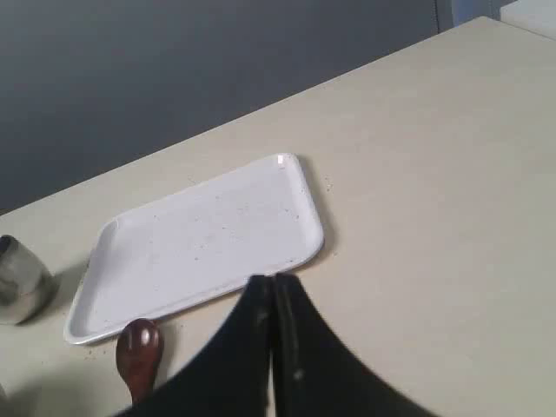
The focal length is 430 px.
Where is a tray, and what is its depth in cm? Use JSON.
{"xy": [184, 249], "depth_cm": 47.6}
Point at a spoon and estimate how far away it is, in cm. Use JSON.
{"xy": [140, 347], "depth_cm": 36.4}
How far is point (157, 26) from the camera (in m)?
0.751
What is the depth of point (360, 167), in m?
0.478
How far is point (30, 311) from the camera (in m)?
0.471
